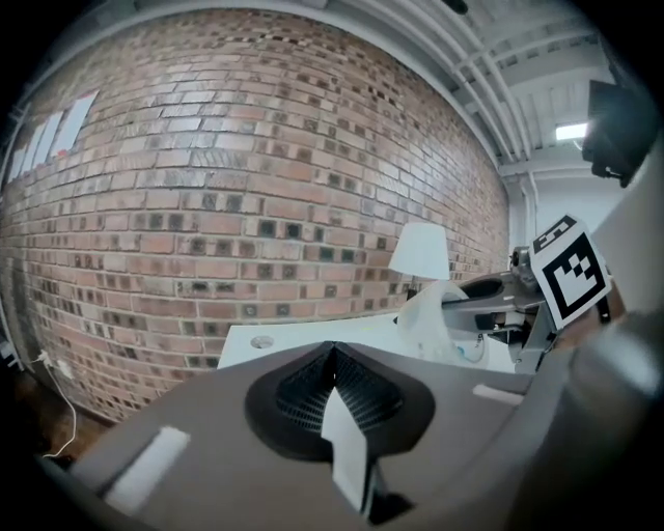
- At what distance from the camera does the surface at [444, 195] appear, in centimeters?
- The camera is 71.0 cm from the surface at [444, 195].
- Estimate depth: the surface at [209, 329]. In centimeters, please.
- It's roughly 36.8 cm from the lens.
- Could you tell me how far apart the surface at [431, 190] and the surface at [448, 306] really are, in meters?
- roughly 0.755 m
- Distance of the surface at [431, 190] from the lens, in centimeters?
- The depth is 65.7 cm.
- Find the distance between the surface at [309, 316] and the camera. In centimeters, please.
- That's 48.9 cm.
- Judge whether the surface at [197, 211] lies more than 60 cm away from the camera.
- No.
